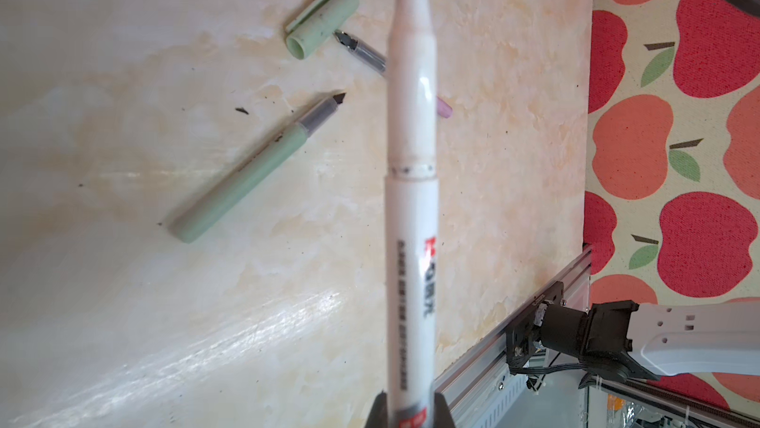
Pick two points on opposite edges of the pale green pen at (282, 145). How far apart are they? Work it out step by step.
True size ~ 12.2 cm
Edge pixels: (177, 237), (343, 93)
Size in pixels = sqrt((343 - 177)**2 + (237 - 93)**2) = 220 px
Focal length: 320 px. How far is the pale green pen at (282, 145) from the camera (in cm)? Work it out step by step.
Depth = focal length * true size / size in pixels = 320 * 12.2 / 220 = 17.7 cm
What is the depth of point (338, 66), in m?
0.207
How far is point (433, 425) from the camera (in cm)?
7.6
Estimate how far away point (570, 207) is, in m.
0.580
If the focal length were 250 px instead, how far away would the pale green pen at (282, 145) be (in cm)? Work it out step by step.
Depth = focal length * true size / size in pixels = 250 * 12.2 / 220 = 13.9 cm
